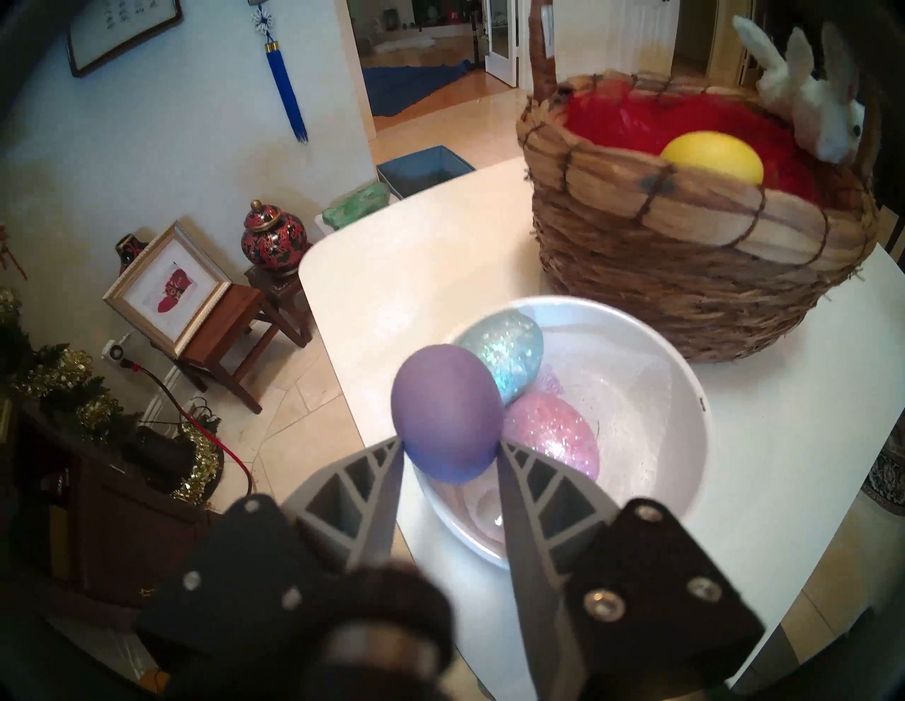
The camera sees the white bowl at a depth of 18.8 cm.
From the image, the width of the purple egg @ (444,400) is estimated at 3.9 cm.
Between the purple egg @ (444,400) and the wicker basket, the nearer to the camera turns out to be the purple egg.
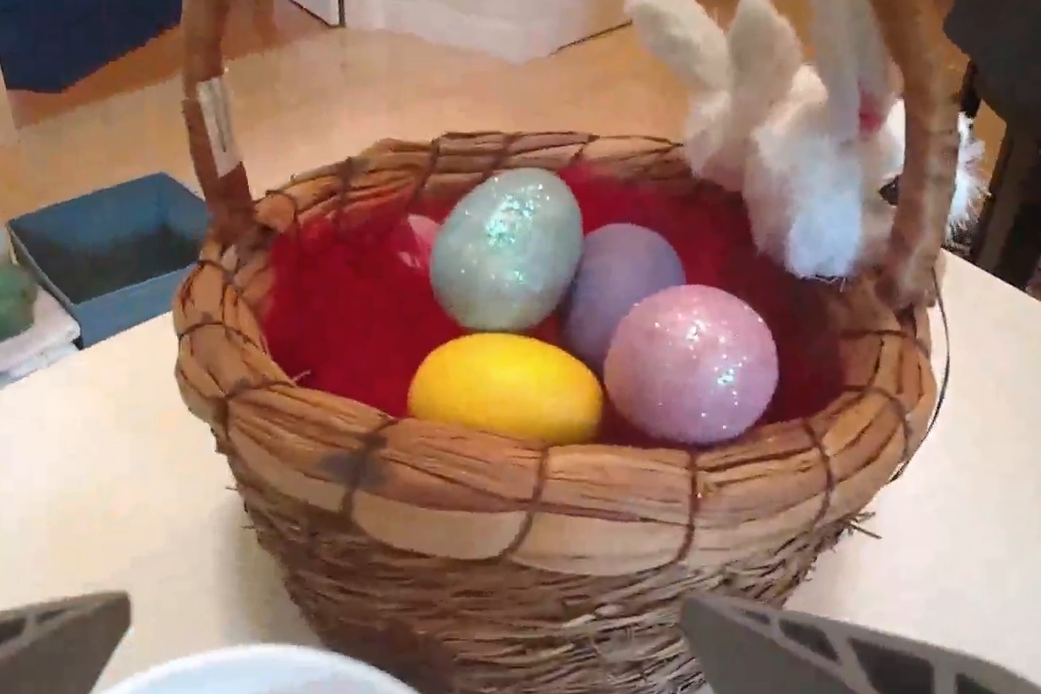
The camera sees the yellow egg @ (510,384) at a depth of 22.7 cm.
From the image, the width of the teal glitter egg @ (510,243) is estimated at 4.3 cm.
